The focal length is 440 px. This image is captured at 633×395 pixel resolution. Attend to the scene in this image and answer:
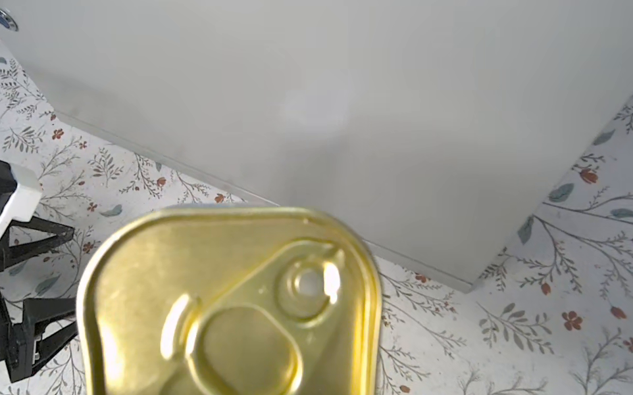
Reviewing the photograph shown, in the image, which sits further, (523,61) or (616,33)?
(523,61)

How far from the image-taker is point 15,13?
379 millimetres

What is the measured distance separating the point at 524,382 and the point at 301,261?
1.326 feet

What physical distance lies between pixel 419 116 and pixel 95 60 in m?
0.295

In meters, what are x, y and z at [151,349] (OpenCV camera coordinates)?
(-0.030, 0.025, 0.074)

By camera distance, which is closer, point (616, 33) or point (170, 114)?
point (616, 33)

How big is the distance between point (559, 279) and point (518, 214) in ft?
0.569

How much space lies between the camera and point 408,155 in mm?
318

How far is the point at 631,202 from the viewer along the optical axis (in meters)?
0.497

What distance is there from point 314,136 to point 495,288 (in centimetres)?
23.6

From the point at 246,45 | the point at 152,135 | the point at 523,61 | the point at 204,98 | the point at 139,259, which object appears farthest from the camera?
the point at 152,135

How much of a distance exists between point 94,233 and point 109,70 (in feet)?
0.608

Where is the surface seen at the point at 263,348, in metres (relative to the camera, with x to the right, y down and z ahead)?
(-0.010, 0.025, 0.078)

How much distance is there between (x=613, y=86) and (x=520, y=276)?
27.2 centimetres

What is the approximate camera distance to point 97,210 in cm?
49.1

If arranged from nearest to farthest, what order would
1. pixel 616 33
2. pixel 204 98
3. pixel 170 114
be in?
pixel 616 33, pixel 204 98, pixel 170 114

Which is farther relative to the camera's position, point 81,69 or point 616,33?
point 81,69

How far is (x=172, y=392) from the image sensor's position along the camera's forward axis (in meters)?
0.075

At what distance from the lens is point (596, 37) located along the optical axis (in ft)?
0.678

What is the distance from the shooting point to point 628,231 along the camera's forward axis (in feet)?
1.584

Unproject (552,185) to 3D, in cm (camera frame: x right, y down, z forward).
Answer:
(13.4, -0.7, 28.8)

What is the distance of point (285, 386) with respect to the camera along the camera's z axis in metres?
0.079

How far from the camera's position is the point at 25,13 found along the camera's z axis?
1.222 feet
